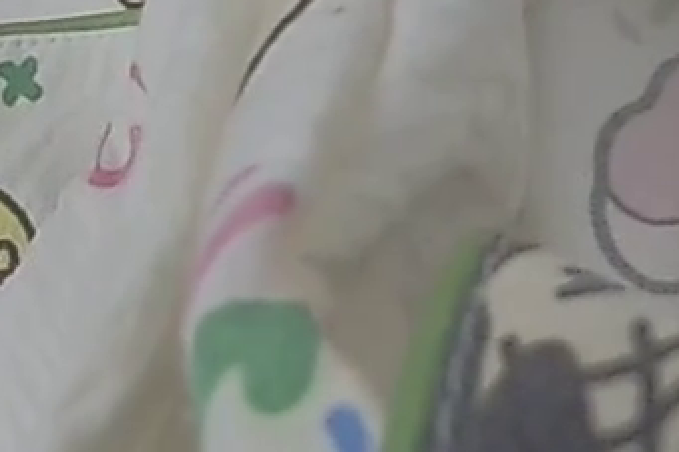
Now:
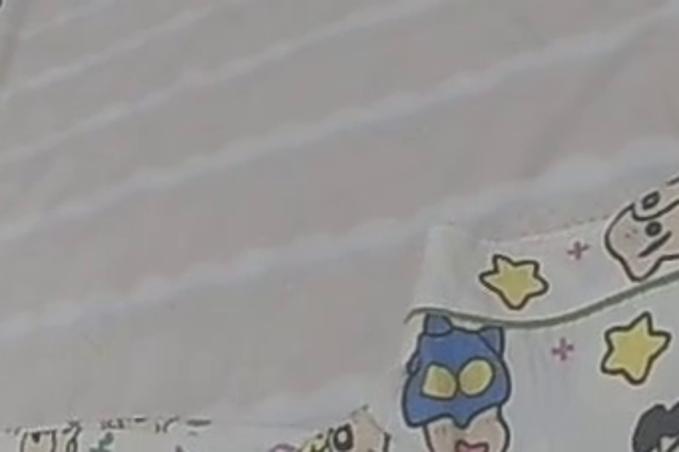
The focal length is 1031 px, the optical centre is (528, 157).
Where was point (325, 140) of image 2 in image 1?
out of view
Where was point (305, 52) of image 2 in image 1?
out of view
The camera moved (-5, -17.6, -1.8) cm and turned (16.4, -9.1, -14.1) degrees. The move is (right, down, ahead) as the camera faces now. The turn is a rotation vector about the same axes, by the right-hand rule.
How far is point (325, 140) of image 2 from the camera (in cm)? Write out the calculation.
Same point in image 1: out of view, so can't triangulate
Depth ≈ 47.0 cm
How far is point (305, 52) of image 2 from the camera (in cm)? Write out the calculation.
Same point in image 1: out of view, so can't triangulate
Depth ≈ 53.5 cm
